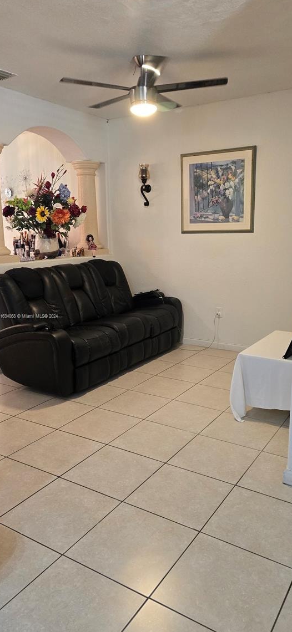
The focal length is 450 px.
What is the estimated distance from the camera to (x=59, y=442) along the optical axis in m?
2.97

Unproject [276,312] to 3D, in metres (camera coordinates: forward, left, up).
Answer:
(4.70, -1.36, 0.04)

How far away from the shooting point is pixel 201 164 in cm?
494

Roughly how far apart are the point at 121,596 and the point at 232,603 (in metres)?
0.42

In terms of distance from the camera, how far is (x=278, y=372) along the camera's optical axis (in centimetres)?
308

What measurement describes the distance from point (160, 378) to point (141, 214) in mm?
2258

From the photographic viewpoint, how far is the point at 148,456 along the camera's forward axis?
109 inches

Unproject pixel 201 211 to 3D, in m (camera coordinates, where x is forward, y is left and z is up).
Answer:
(5.03, -0.62, 1.16)

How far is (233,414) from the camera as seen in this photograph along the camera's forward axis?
331 cm

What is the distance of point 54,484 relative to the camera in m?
2.49

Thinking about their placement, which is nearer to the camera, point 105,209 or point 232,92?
point 232,92

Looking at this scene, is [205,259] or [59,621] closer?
[59,621]

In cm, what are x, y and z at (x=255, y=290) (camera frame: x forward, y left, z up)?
(481, -116, 27)

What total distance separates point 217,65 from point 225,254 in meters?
1.88

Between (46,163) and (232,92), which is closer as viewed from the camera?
(232,92)

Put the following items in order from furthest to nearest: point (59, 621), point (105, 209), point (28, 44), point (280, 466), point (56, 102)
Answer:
point (105, 209)
point (56, 102)
point (28, 44)
point (280, 466)
point (59, 621)

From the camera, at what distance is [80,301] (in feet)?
15.2

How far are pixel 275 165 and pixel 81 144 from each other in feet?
7.34

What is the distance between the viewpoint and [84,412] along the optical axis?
11.3 feet

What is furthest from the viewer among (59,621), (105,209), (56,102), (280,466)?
(105,209)

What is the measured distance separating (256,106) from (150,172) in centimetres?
140

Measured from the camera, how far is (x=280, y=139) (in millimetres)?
4418

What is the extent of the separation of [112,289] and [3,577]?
140 inches
